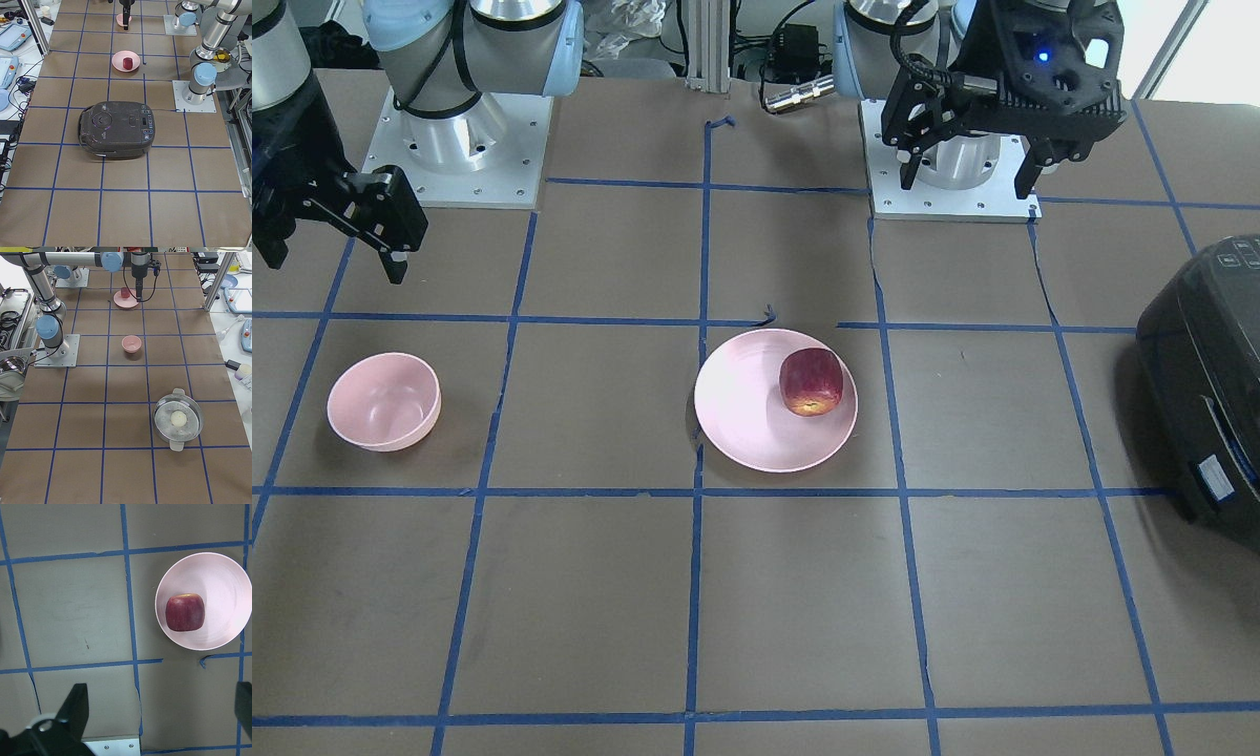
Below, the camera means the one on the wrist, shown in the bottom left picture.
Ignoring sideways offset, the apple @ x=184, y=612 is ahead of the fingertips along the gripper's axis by 29.4 centimetres.
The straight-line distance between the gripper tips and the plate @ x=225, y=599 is 39.7 centimetres.
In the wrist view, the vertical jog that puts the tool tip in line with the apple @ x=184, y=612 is 0.9 centimetres up.
